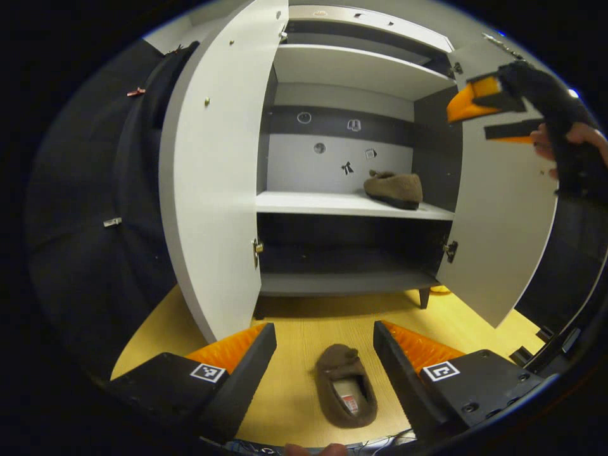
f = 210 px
**Question:** Report the depth value at the white shoe cabinet at pixel <217, 190>. Answer in mm.
**Answer:** 199

**Question:** Looking at this photo, is the spot at pixel <191, 223> farther from the camera than the spot at pixel <271, 128>? (yes/no)
**Answer:** no

**Question:** How far back from the lens is the spot at pixel <222, 232> in mm?
**Answer:** 222

**Question:** What is the distance between the camera and the spot at pixel <432, 212> in mm?
**Answer:** 407

**Question:** The spot at pixel <410, 187> nearer to the lens than the spot at pixel <349, 228>? (yes/no)
**Answer:** yes

**Question:** Please report the distance between the lens and the spot at pixel <266, 167>. Answer in mm.
**Answer:** 612

**Question:** The spot at pixel <432, 212> is how far from the white shoe cabinet at pixel <217, 190> in mm?
**Answer:** 447

